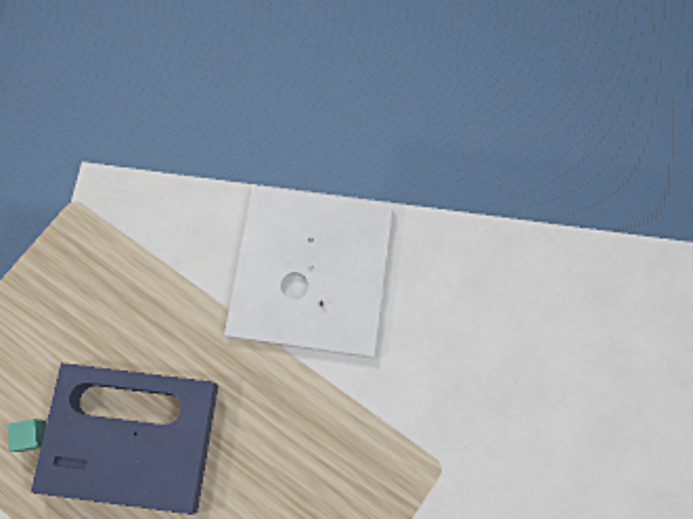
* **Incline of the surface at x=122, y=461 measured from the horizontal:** 0°
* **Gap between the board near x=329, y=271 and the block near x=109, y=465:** 6.1 cm
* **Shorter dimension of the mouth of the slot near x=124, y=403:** 3.7 cm
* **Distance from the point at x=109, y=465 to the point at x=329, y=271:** 35.7 cm
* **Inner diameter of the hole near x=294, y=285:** 3.7 cm
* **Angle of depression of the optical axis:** 72°
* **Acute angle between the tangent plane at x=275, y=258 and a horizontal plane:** 0°
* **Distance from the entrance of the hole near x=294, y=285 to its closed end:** 1.5 cm
